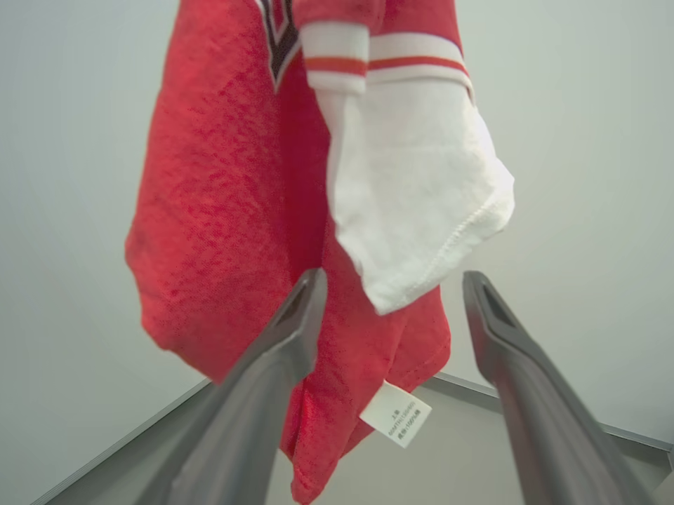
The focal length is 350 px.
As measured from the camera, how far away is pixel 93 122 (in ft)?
1.816

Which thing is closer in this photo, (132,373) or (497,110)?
(497,110)

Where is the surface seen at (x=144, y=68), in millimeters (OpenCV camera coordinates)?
(-303, -291, 602)

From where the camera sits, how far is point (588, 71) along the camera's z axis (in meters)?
0.483

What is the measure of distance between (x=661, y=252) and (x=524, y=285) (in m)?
0.219

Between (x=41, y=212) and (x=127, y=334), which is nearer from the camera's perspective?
(x=41, y=212)

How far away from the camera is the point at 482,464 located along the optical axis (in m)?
0.646

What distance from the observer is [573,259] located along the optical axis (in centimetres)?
56.3

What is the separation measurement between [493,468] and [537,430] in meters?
0.758

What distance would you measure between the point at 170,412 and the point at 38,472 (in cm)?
23.2

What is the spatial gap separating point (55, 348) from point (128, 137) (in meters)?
0.343

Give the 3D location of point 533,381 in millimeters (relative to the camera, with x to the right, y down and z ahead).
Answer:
(40, 26, 64)

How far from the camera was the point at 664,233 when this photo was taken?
1.576 feet

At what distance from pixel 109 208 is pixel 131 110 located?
0.159 meters

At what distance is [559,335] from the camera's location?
60.5 centimetres

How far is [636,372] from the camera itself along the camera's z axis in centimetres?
54.3

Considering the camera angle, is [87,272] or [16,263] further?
[87,272]

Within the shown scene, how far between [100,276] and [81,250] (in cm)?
5.3

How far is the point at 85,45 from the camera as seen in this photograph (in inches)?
20.84

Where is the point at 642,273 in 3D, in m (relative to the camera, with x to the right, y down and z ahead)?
(0.506, 0.033, 0.509)

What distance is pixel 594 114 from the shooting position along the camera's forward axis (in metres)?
0.495
